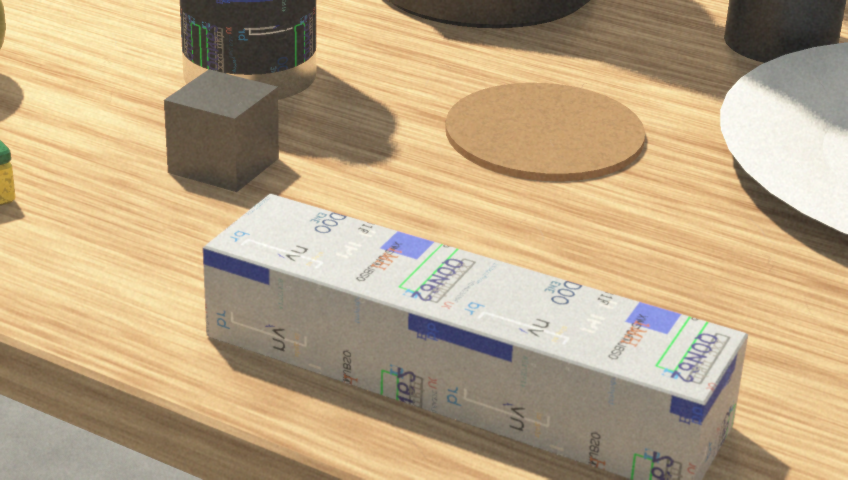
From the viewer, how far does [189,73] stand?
2.609ft

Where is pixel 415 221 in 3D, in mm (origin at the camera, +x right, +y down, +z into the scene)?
(-4, -8, 695)

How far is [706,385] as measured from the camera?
53.0cm

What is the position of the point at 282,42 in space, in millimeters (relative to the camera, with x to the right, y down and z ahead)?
(-68, -94, 776)

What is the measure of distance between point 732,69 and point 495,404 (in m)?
0.34

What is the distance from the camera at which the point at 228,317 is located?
0.60 meters

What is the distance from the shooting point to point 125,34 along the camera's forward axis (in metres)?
0.85

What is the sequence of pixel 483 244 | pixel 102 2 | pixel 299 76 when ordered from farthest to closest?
1. pixel 102 2
2. pixel 299 76
3. pixel 483 244

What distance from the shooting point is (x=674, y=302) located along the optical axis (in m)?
0.65

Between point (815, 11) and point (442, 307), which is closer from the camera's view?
point (442, 307)

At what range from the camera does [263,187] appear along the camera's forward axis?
2.349ft

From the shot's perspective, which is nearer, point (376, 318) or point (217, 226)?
point (376, 318)

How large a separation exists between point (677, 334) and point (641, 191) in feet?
0.58

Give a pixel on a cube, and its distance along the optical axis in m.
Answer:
(222, 130), 0.699 m

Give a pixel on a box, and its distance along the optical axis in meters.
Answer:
[477,339], 0.554 meters

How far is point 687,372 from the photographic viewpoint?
0.54 metres

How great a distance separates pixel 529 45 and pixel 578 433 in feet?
1.14

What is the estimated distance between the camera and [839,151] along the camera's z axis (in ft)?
2.48

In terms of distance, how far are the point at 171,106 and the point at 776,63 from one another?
30.6 cm
